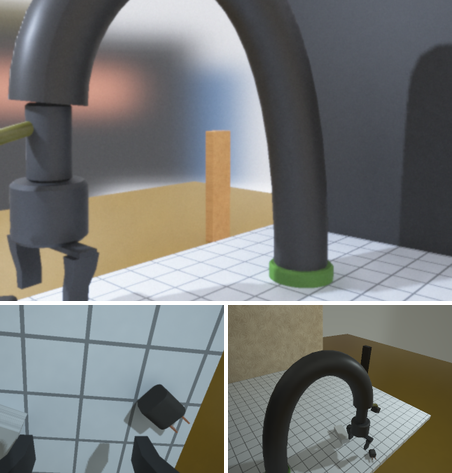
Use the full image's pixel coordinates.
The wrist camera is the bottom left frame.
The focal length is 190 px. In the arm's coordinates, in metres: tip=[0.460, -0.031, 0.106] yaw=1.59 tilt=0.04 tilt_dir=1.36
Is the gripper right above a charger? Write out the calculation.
Charger: pixel (161, 407)
Where the gripper would land: (82, 418)
Gap right in the picture ~ 0.060 m
Gap up in the picture ~ 0.026 m
Picture right, in the arm's axes = (cos(yaw), sin(yaw)) = (cos(1.59), sin(1.59)) = (-0.019, 1.000)
Picture up, in the arm's axes = (-sin(yaw), cos(yaw)) = (-1.000, -0.019)
Move = gap right * picture right + gap up * picture up = 0.060 * (-0.019, 1.000) + 0.026 * (-1.000, -0.019) = (-0.027, 0.060) m
New position = tip + move = (0.460, -0.031) + (-0.027, 0.060) = (0.433, 0.029) m
Length of the move = sqrt((-0.027)**2 + 0.060**2) = 0.066 m
Lined up (within 0.02 m)? 0.066 >= 0.02, so no
